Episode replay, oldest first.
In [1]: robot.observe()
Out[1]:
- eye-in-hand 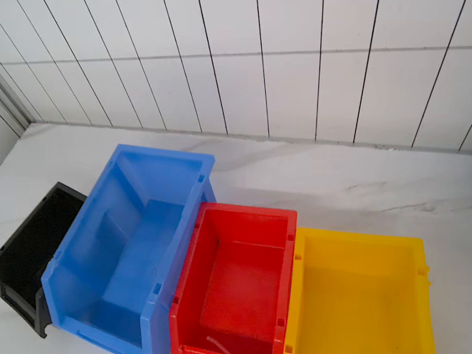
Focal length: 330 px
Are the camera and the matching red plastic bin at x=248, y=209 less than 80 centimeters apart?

yes

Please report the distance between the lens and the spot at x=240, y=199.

around 51.1 centimeters

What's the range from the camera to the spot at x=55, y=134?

around 69.9 centimeters

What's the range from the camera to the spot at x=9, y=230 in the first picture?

around 55.1 centimeters

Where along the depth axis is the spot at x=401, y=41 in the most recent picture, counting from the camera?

around 43.0 centimeters

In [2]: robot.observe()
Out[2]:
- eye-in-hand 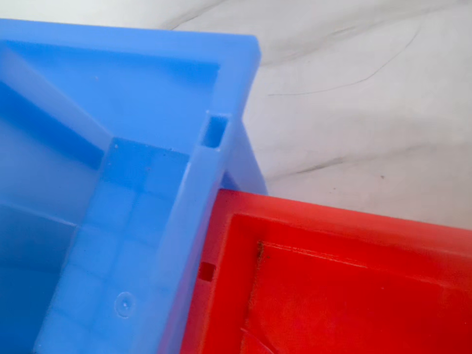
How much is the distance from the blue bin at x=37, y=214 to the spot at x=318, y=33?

around 22.9 centimeters

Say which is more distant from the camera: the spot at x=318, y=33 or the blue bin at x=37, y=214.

the spot at x=318, y=33

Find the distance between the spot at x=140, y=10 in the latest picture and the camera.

around 30.3 centimeters

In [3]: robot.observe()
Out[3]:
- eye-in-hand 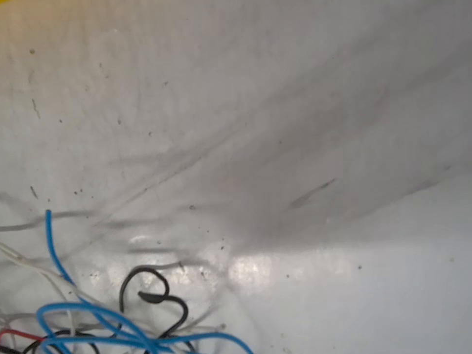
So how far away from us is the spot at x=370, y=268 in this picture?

around 12.3 centimeters

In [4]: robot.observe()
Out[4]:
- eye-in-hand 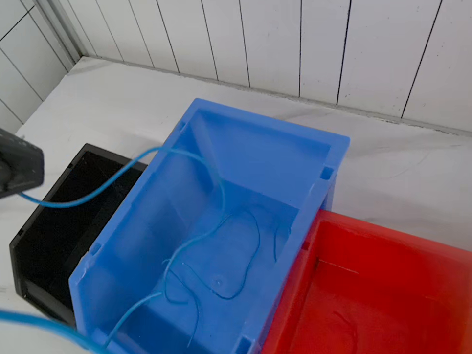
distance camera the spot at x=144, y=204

around 29.6 centimeters

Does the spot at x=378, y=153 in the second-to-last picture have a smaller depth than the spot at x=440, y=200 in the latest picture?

yes

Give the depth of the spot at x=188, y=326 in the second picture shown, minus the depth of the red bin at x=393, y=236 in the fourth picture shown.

-13.5 centimeters

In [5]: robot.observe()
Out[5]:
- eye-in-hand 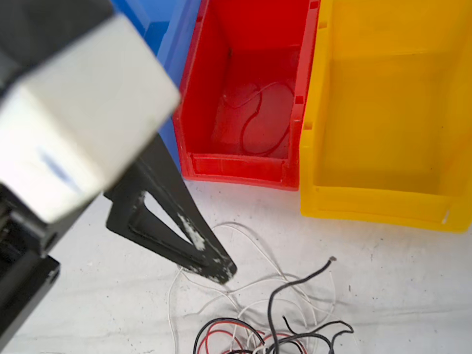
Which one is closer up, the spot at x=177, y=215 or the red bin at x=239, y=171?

the spot at x=177, y=215

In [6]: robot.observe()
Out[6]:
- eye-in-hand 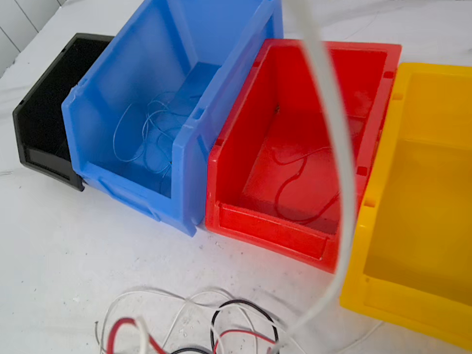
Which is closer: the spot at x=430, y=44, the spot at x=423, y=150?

the spot at x=423, y=150

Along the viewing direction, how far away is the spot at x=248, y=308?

around 28.7 centimeters

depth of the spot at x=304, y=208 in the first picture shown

around 48.3 centimeters

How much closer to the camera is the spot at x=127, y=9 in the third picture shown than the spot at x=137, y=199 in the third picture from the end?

18.0 centimeters

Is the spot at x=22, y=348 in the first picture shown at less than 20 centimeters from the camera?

no

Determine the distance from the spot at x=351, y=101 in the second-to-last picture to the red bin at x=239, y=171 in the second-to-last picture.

around 13.4 centimeters

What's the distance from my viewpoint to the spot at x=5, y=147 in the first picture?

around 73.1 centimeters

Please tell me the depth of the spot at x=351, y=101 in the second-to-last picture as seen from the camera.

around 36.0 centimeters

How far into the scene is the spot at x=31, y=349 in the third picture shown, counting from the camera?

around 14.3 centimeters

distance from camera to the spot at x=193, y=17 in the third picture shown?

around 10.4 centimeters

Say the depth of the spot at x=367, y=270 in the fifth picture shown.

around 30.3 centimeters

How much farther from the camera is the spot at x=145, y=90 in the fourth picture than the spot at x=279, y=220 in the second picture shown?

40.7 centimeters

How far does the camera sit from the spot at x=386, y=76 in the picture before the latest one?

around 35.9 centimeters

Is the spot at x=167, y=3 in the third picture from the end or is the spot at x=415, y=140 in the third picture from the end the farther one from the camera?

the spot at x=167, y=3 in the third picture from the end

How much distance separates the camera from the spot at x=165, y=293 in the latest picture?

around 30.6 centimeters

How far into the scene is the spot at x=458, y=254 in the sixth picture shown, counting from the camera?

around 28.4 centimeters

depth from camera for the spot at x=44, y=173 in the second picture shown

around 20.7 centimeters

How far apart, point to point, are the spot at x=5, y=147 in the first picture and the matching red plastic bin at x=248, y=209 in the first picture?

around 66.8 centimeters

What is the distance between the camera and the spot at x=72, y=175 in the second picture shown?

around 23.0 centimeters

